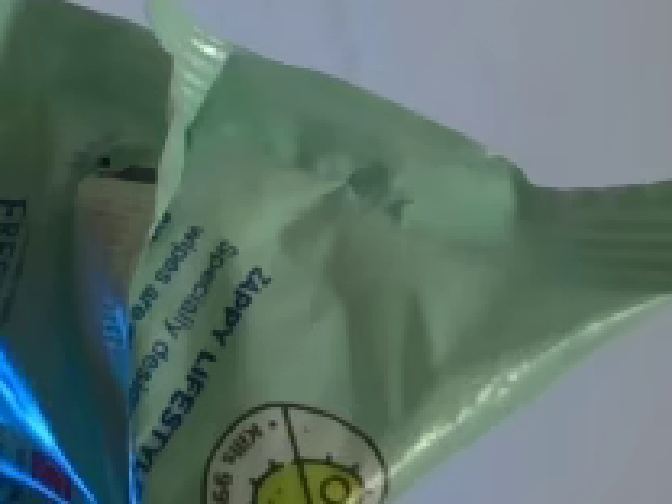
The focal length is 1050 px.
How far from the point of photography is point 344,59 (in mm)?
180

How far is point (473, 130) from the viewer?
190mm

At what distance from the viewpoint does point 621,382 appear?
0.223m

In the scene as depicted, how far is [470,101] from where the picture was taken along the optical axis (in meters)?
0.186

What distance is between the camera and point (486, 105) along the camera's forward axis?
0.187 metres

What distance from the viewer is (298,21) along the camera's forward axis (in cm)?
17.6

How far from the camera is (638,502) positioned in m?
0.243
